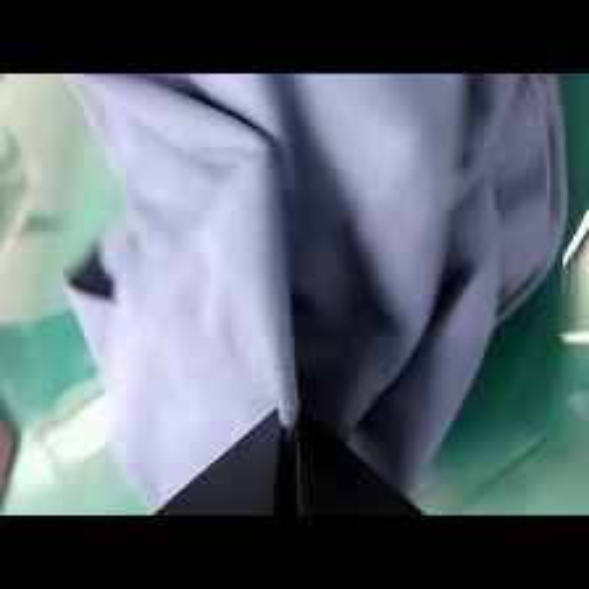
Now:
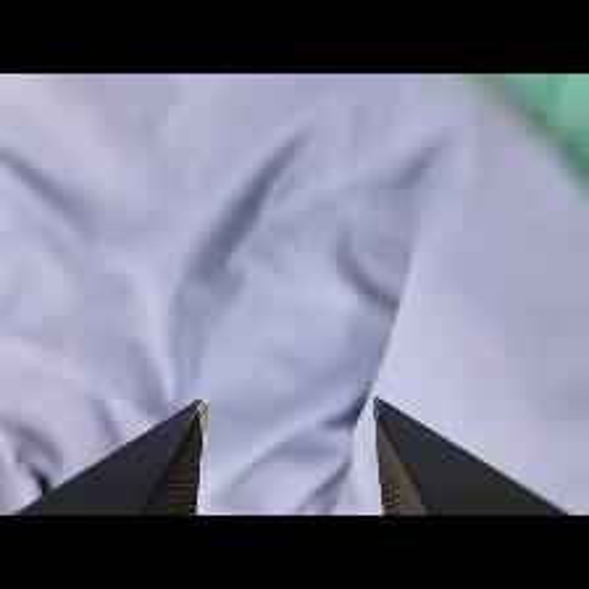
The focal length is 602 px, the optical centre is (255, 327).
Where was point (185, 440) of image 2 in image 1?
on the gripper
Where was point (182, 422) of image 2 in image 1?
on the gripper
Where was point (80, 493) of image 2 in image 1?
on the gripper
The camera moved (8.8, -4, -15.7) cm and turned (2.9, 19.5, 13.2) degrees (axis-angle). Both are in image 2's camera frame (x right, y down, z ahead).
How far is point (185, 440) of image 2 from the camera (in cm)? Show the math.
Match in image 1: it moves with the camera, so can't triangulate
Depth ≈ 14.4 cm
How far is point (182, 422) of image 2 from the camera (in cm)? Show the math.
Match in image 1: it moves with the camera, so can't triangulate
Depth ≈ 15.0 cm
